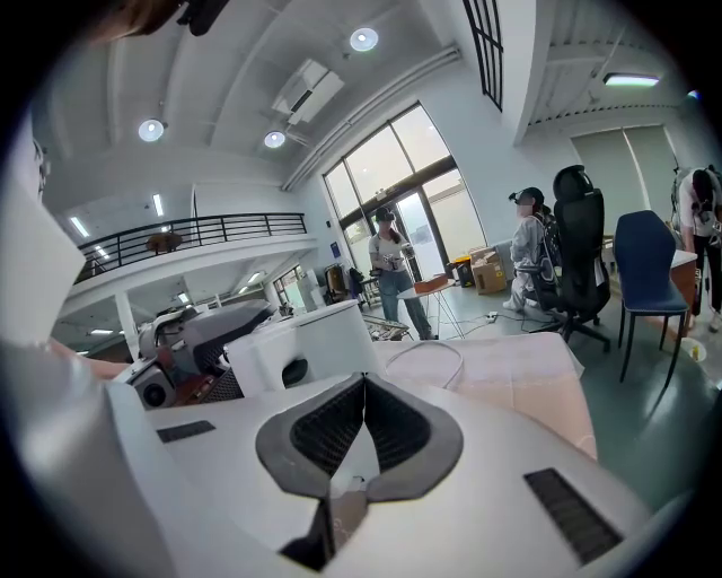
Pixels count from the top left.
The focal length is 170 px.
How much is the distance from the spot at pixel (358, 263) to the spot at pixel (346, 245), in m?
0.63 m

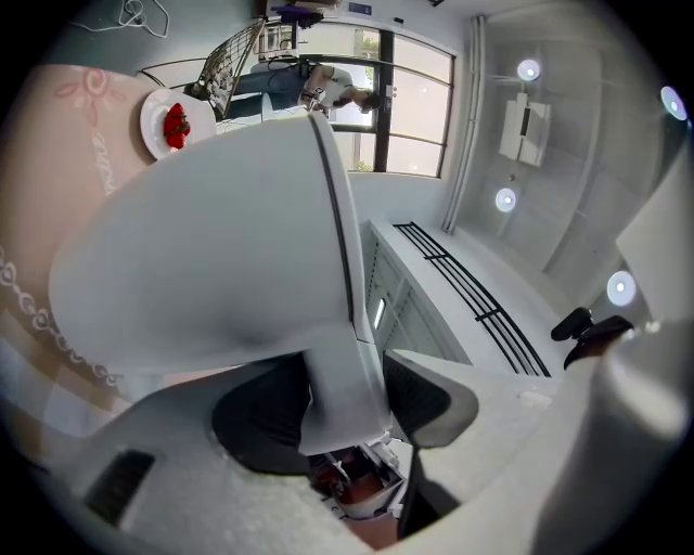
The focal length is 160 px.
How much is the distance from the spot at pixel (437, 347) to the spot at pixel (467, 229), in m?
3.82 m

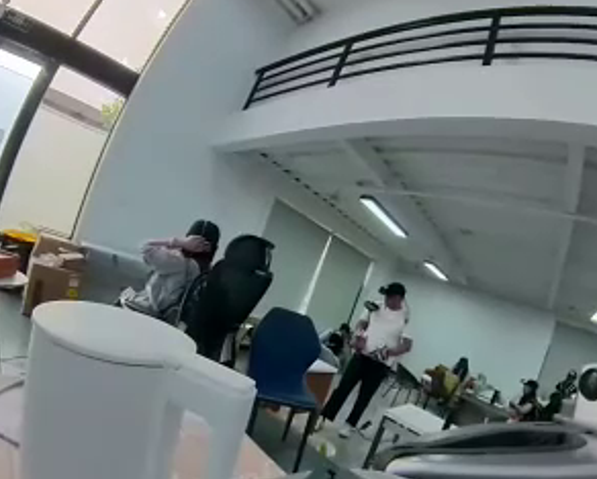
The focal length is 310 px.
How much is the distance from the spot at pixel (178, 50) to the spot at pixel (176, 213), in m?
2.02 m

